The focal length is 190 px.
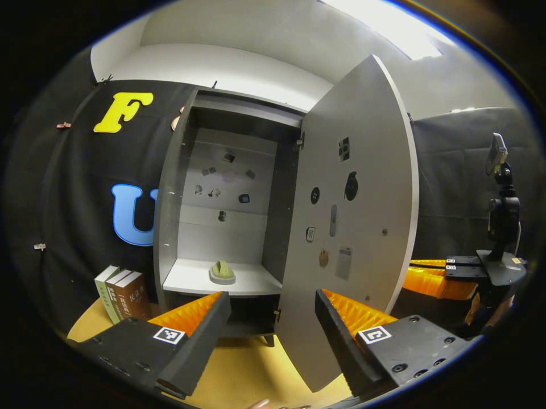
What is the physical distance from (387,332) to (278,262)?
564mm

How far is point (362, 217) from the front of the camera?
0.892 feet

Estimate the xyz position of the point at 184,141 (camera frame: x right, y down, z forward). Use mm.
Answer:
(-279, -230, 502)

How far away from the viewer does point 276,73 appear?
1.173 meters

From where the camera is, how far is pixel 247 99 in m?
0.500

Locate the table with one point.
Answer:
(244, 372)

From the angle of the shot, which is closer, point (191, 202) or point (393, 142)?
point (393, 142)

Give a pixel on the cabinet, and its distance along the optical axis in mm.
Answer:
(168, 198), 443 mm

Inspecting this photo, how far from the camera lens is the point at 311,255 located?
39.1 cm

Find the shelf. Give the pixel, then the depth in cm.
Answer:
(250, 283), 52.7 cm

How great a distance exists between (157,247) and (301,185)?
42.6 centimetres

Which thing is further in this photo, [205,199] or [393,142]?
[205,199]

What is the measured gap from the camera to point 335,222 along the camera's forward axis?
1.107 feet

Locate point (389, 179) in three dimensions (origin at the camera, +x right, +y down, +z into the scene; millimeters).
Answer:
(170, -43, 227)

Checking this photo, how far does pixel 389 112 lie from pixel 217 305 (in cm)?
36.9

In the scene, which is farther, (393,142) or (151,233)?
(151,233)

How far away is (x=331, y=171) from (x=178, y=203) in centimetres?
53.9

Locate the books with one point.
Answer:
(122, 293)

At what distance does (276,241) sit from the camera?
655 mm

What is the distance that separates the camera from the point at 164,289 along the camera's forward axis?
0.380 metres

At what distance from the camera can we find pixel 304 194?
1.562 feet
